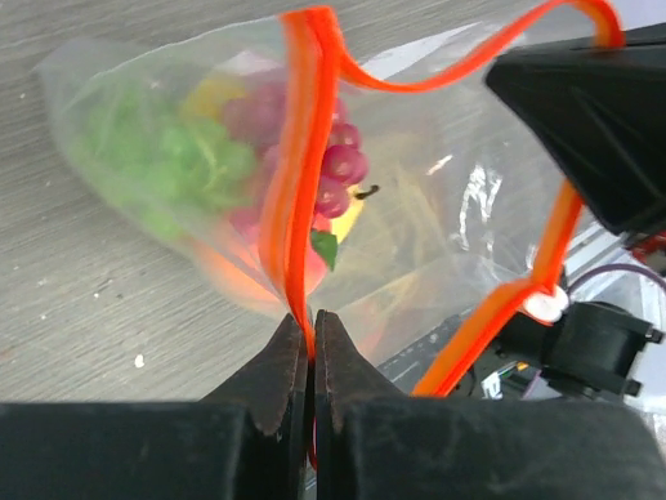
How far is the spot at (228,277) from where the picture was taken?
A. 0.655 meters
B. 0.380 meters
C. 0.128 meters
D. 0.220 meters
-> B. 0.380 meters
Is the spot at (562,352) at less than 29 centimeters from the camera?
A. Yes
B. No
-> B. No
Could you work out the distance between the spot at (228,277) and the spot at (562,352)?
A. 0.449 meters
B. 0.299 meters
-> B. 0.299 meters
